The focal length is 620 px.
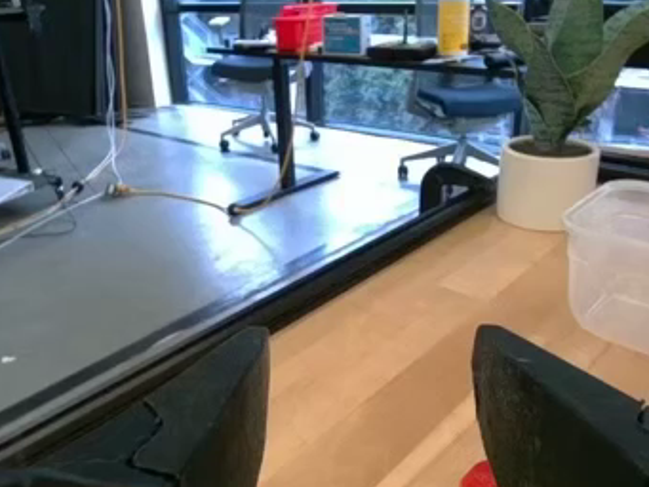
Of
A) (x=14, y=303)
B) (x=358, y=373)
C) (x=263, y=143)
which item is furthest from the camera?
(x=263, y=143)

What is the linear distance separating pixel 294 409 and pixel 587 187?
1.292 feet

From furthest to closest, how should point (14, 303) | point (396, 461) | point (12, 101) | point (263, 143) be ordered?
point (263, 143) > point (12, 101) > point (14, 303) > point (396, 461)

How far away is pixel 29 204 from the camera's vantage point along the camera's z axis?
3255 millimetres

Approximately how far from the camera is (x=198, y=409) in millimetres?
74

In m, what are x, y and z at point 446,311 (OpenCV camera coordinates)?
(0.093, 0.052, 0.472)

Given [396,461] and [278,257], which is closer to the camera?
[396,461]

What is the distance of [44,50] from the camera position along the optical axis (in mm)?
4298

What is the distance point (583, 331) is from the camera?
0.441 metres

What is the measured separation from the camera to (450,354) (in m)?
0.419

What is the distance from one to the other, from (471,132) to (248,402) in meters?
3.544

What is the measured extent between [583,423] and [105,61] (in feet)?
15.262

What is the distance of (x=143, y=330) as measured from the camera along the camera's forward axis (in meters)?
2.091

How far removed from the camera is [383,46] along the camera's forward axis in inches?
92.45

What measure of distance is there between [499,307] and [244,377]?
418 mm

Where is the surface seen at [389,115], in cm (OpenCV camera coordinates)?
(41.7, -83.2, 401.5)

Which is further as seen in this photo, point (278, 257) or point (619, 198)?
point (278, 257)

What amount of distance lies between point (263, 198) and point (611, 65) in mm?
2665

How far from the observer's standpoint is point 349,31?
2451 mm

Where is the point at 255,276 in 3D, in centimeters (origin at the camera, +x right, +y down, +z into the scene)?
(-27.2, 13.2, 243.0)

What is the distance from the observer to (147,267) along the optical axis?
2526 mm

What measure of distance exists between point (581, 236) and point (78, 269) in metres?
2.432
